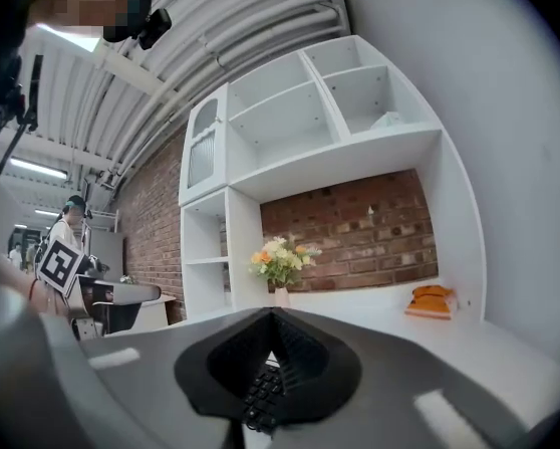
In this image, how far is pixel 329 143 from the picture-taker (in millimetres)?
611

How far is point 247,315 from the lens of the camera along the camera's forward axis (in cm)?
9.0

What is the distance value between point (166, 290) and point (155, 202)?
90.9 cm

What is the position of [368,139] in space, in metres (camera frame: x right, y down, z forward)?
(0.228, -0.220, 0.336)

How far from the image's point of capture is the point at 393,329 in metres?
0.30

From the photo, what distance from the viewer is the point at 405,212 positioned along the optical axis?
53.1 cm

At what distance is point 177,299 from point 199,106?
4.396 ft

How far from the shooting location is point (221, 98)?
594 millimetres

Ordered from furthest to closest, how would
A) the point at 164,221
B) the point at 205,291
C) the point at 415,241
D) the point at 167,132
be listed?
the point at 167,132 > the point at 164,221 > the point at 205,291 > the point at 415,241

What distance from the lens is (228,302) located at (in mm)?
686

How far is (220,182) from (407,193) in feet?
2.44

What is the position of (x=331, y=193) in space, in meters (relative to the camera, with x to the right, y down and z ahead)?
(0.231, -0.140, 0.662)

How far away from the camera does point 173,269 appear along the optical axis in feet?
3.38

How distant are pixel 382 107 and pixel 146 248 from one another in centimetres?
217.4

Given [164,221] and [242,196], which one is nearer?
[242,196]

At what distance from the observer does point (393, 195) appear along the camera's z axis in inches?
21.99

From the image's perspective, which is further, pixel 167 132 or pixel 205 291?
pixel 167 132

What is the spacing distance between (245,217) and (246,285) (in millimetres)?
250

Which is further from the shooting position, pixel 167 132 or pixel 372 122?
pixel 167 132

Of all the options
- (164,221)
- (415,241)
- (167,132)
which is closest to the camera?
(415,241)

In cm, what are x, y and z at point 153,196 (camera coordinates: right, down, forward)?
(-137.5, -32.6, 135.3)

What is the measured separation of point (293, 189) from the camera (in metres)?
0.59

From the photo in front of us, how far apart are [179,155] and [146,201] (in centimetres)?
74.3
